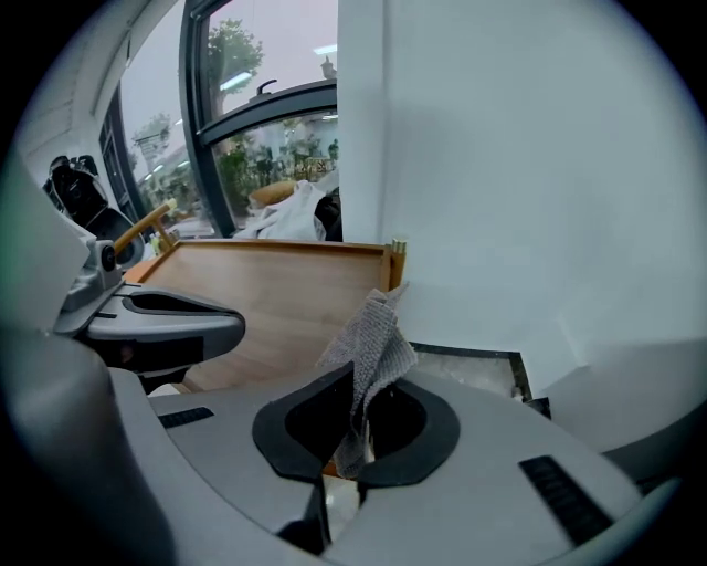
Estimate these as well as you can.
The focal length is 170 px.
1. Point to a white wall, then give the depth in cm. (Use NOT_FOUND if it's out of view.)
(497, 167), 26.2 cm
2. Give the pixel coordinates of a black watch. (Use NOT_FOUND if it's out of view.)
NOT_FOUND
